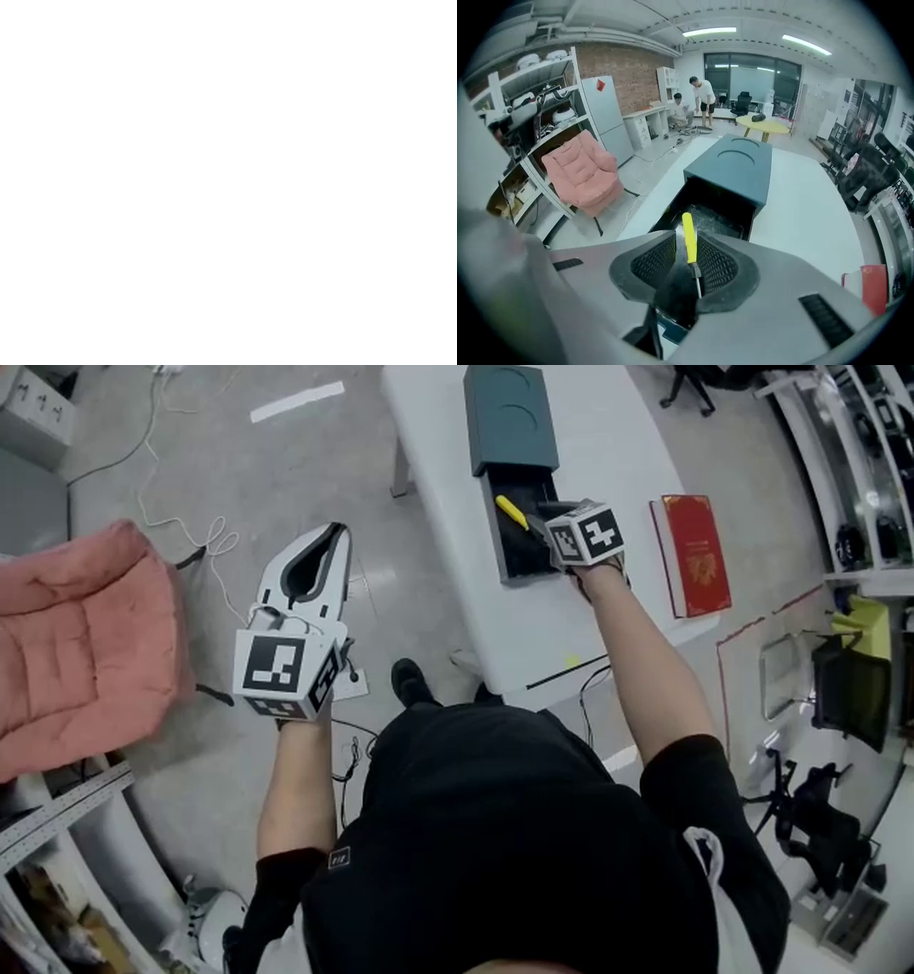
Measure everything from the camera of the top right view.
Query: distance from camera to the dark teal container at x=736, y=164? No need to be exact.
Result: 0.2 meters
Query: Tell me: the spot at x=659, y=119 or the spot at x=718, y=128, which is nearer the camera?
Result: the spot at x=659, y=119
Query: Could you estimate how far the spot at x=630, y=98 is from the camera? No need to be exact.
Result: 2.2 meters
Query: Estimate how far from the lens the spot at x=644, y=193 is. No need to be exact.
Result: 1.4 meters
Query: So how far is the dark teal container at x=736, y=164 from the spot at x=645, y=163? No need to be exact.
Result: 1.9 meters
Query: distance from the spot at x=633, y=223 to the spot at x=630, y=98? No need to be exact.
Result: 3.1 meters
